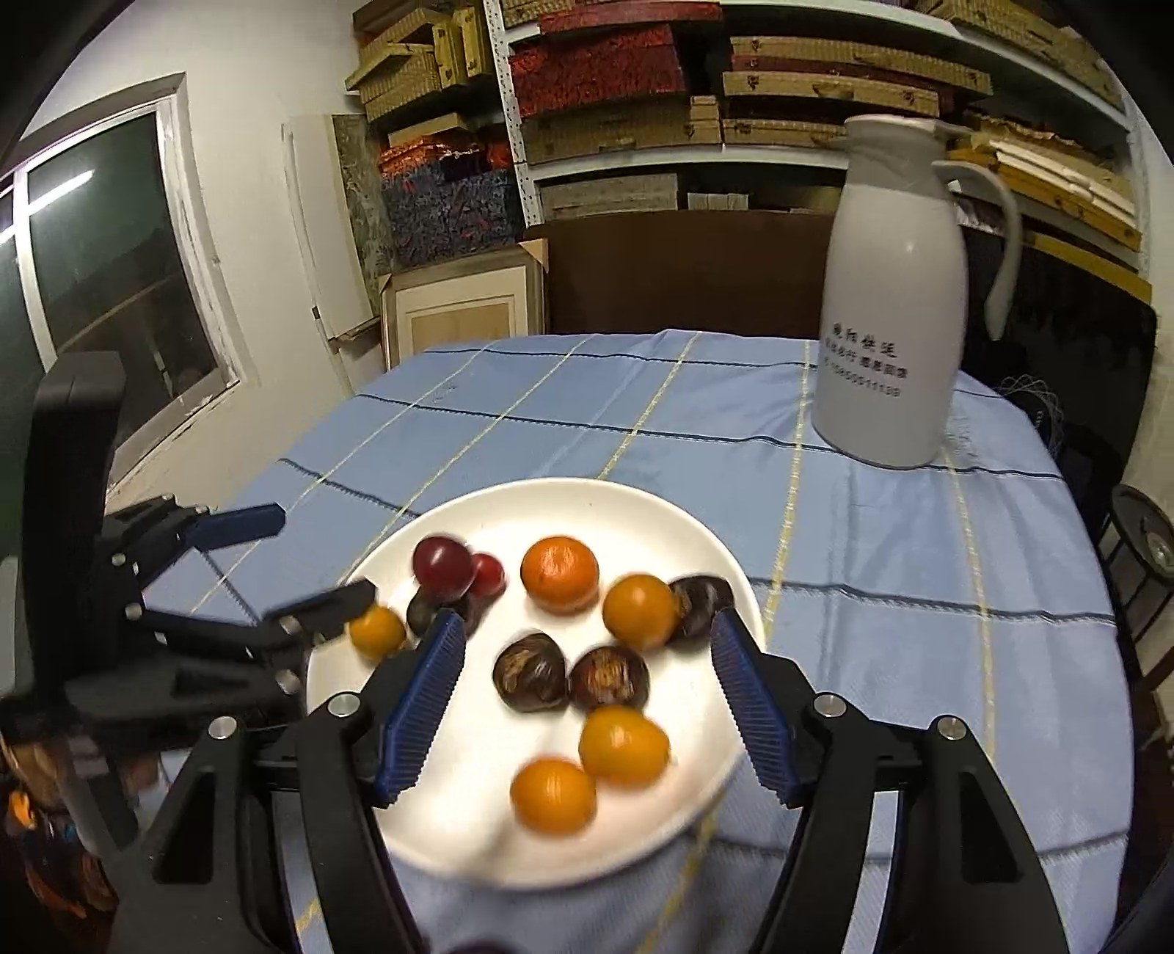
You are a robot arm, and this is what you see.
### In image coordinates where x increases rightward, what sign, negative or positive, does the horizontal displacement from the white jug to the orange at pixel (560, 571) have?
Negative.

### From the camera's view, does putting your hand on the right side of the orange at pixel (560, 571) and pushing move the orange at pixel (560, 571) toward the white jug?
No.

